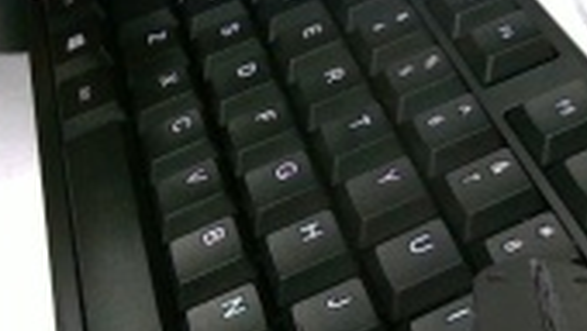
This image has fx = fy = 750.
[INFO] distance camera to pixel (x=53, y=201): 19.3 centimetres
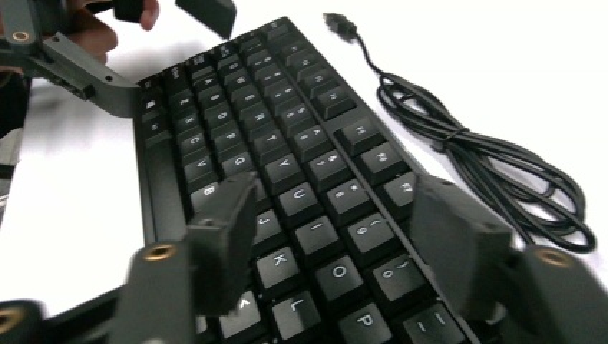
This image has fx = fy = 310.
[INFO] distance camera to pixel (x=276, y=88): 18.6 centimetres
